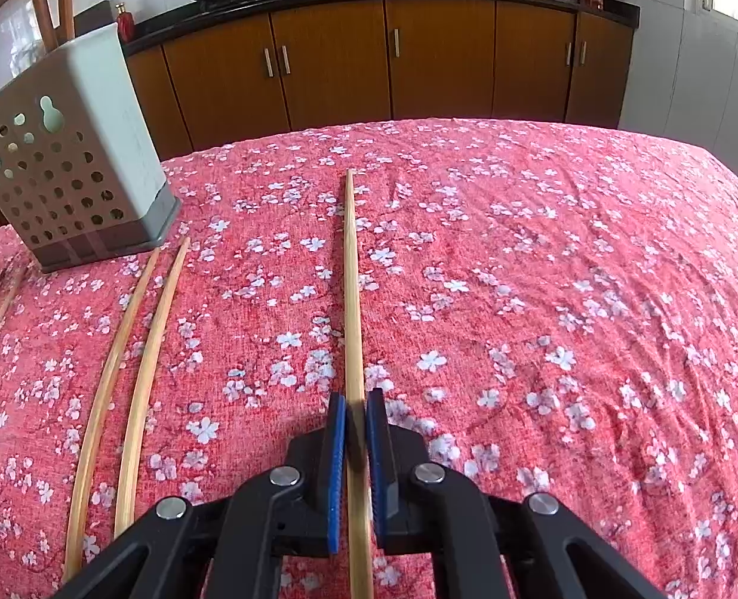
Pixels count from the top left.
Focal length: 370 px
So how far away from us is pixel (420, 91) in this picture?
A: 483.5 cm
B: 61.8 cm
C: 122.7 cm
D: 243.5 cm
Answer:
C
What is the direct line distance between pixel (414, 309) and pixel (398, 454)?
A: 17.9 cm
B: 8.7 cm
Answer:
B
Check if pixel (87, 457) is closer to camera than pixel (92, 131).
A: Yes
B: No
Answer:
A
depth check: pixel (460, 203) beyond pixel (414, 309)?
A: Yes
B: No
Answer:
A
